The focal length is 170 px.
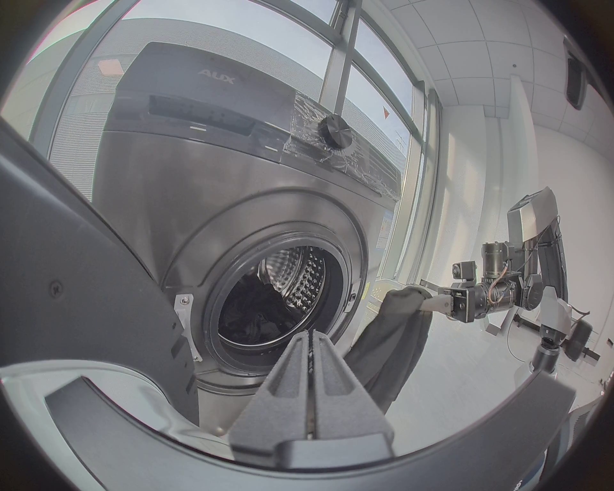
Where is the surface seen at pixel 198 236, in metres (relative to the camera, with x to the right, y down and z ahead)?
(-0.126, -0.010, 0.171)

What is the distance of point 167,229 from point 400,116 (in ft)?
7.380

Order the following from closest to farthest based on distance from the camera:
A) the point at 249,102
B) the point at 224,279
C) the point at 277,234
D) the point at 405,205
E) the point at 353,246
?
the point at 249,102 < the point at 224,279 < the point at 277,234 < the point at 353,246 < the point at 405,205

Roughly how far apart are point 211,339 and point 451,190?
279.7 centimetres

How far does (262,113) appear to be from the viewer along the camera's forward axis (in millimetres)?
159

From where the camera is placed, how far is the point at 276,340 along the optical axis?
0.402m

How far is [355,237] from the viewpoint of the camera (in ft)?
1.165

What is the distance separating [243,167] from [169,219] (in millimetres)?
101

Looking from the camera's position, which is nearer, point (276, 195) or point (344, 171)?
point (276, 195)

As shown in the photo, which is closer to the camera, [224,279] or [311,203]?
[224,279]

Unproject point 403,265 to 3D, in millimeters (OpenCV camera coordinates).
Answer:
(1274, 275, 2027)

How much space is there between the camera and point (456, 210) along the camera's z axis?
1765 millimetres

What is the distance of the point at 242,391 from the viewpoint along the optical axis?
274 mm

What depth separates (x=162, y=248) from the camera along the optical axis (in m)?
0.147

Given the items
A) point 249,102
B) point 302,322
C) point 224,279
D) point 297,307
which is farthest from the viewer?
point 297,307

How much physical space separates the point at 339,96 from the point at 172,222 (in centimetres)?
112.8

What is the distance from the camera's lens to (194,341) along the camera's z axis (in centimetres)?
19.7

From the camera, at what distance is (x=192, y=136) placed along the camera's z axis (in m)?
0.132

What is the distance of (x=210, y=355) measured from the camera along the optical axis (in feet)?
0.716

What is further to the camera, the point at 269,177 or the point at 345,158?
the point at 345,158

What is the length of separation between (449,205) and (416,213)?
574 millimetres

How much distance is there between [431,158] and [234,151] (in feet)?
8.601

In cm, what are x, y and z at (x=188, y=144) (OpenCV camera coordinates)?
(-12.3, -10.4, 13.3)
